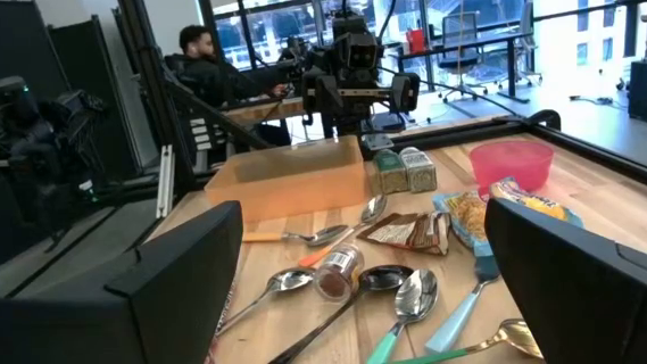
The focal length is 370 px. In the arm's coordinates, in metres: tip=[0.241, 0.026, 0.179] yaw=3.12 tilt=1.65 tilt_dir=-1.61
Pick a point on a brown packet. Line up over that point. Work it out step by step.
Brown packet: pixel (414, 232)
Spot straight below the gripper: below the image
Offset right in the image ~ 0.045 m
Offset up in the image ~ 0.290 m
Image right, in the arm's axes = (cos(yaw), sin(yaw)) = (cos(3.12), sin(3.12)) = (-1.000, 0.022)
Image up, in the arm's axes = (-sin(yaw), cos(yaw)) = (-0.022, -1.000)
Move = offset right * image right + offset up * image up = 0.045 * (-1.000, 0.022) + 0.290 * (-0.022, -1.000) = (-0.051, -0.289) m
Goal = tip + move = (0.241, 0.026) + (-0.051, -0.289) = (0.190, -0.263) m
Length of the move = sqrt((-0.051)**2 + (-0.289)**2) = 0.293 m
Lined up to begin with (within 0.02 m)? 0.293 >= 0.02, so no
